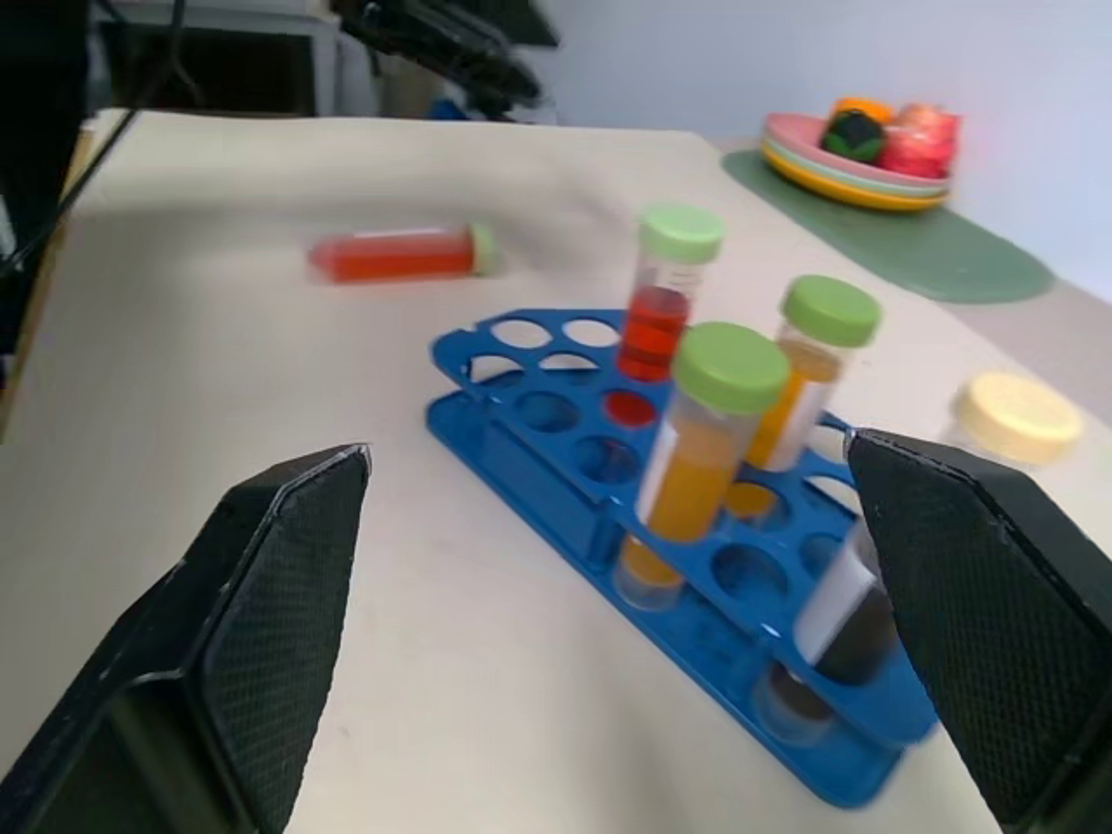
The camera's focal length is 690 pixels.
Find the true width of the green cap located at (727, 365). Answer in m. about 0.031 m
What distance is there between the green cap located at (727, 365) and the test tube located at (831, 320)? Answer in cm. about 6.2 cm
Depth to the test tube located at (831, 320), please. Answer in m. about 0.233 m
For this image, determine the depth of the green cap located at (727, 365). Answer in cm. about 19.5 cm
